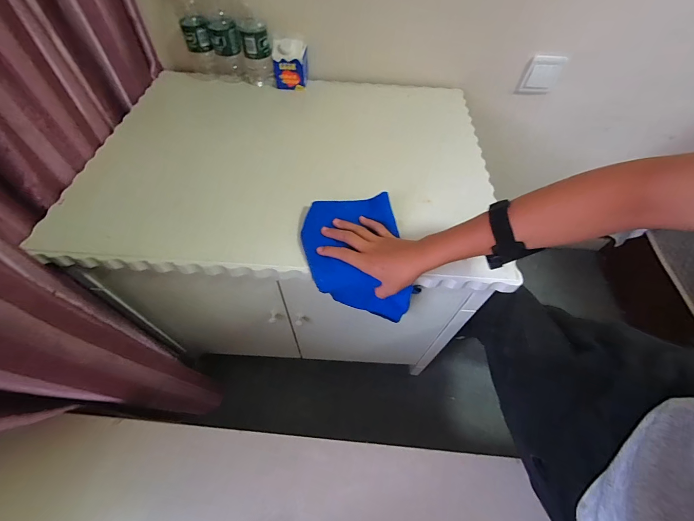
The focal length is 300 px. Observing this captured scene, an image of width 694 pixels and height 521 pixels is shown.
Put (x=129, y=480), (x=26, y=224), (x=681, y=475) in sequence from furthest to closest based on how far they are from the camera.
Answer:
1. (x=26, y=224)
2. (x=129, y=480)
3. (x=681, y=475)

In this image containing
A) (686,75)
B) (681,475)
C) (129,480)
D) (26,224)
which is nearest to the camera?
(681,475)

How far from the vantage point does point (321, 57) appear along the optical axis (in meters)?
0.797

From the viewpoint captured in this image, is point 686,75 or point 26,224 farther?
point 686,75

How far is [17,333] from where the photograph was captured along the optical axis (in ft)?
1.146

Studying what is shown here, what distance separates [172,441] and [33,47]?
2.144ft

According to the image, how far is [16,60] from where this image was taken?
1.511ft

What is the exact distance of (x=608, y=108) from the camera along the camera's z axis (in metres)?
0.833

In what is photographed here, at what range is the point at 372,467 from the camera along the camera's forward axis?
0.461 meters

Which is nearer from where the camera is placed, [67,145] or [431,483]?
[431,483]

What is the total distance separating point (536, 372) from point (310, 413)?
2.107ft

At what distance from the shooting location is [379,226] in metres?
0.500

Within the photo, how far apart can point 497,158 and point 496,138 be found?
69 mm

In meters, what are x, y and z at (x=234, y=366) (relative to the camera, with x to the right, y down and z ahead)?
(-0.322, 0.303, 0.871)

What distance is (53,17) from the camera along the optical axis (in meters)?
0.550

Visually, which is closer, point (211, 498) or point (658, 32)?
point (211, 498)

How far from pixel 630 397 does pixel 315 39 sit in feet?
3.049

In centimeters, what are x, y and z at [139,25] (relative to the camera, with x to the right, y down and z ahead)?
(-47.8, -54.2, 70.1)

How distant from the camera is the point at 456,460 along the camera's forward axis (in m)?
0.474

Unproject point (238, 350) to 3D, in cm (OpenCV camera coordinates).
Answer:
(-32.8, 27.2, 92.0)

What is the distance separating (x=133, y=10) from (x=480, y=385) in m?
1.349

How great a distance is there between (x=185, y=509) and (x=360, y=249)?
44.9 centimetres

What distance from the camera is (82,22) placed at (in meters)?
0.579
